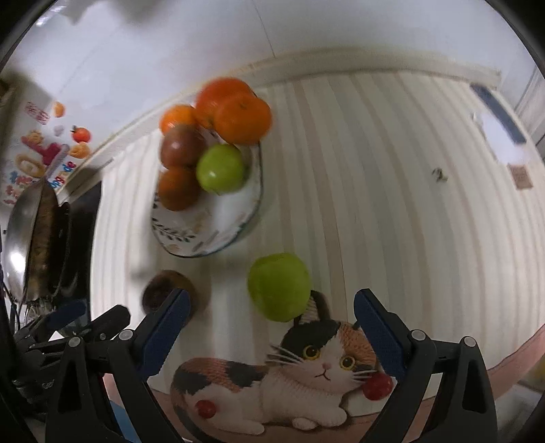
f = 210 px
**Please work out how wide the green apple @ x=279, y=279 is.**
Close to 5.1 centimeters.

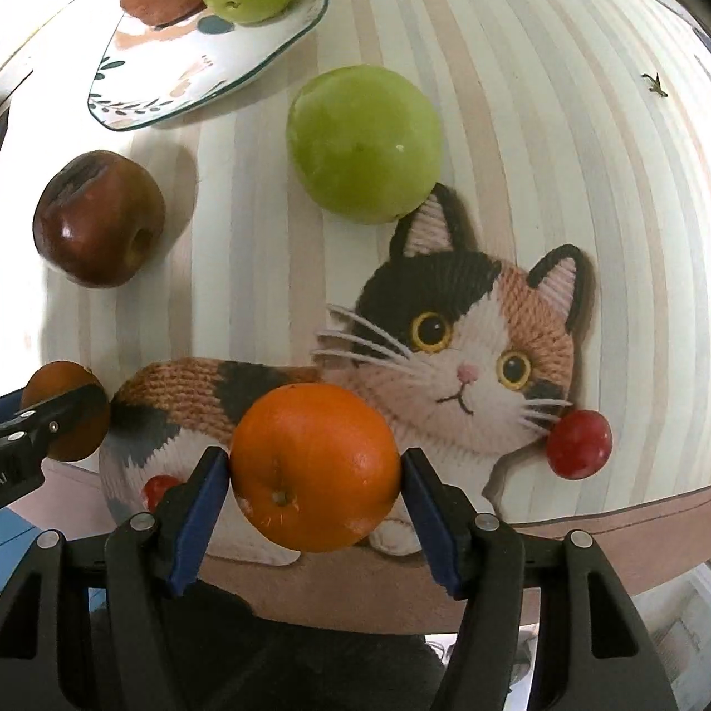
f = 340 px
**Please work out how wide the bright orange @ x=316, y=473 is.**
Close to 5.3 centimeters.

